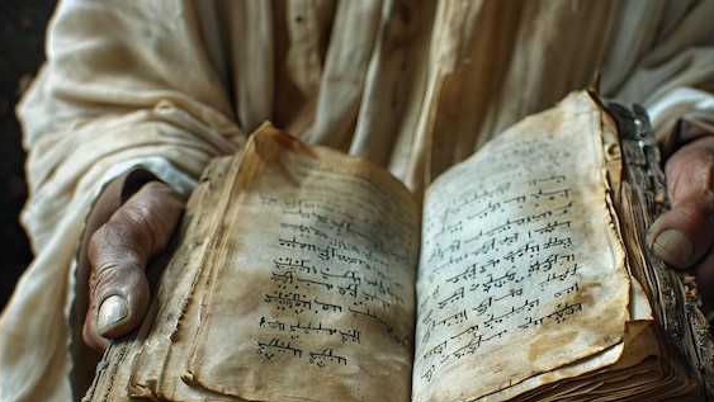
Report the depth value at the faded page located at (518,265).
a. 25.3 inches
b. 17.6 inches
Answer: a
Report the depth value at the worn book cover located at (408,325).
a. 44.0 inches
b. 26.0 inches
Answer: b
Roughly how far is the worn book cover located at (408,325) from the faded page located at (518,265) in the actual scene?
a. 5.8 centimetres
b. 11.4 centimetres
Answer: a
